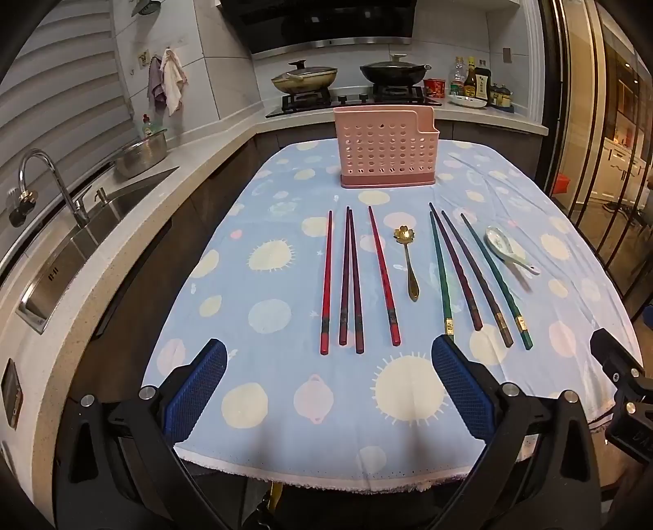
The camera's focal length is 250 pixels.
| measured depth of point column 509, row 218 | 0.340 meters |
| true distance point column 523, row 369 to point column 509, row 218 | 0.274 meters |
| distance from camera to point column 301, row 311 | 0.266 meters |
